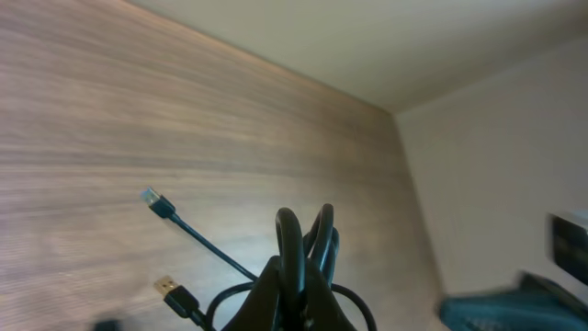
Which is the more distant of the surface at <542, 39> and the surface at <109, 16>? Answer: surface at <542, 39>
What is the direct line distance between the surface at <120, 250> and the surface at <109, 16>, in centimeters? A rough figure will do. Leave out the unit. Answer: 28
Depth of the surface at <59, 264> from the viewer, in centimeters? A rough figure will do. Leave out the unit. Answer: 26
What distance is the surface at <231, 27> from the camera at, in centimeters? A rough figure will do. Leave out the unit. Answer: 48
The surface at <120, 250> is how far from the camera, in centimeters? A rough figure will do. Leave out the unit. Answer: 30
